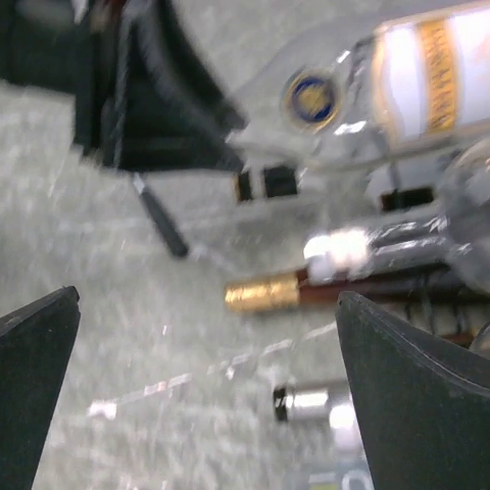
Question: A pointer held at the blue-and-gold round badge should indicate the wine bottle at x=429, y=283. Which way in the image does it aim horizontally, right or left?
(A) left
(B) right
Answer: B

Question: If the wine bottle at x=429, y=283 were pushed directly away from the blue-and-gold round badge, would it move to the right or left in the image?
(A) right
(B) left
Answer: A

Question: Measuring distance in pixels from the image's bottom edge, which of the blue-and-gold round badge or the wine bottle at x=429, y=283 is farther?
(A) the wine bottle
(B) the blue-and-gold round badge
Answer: B

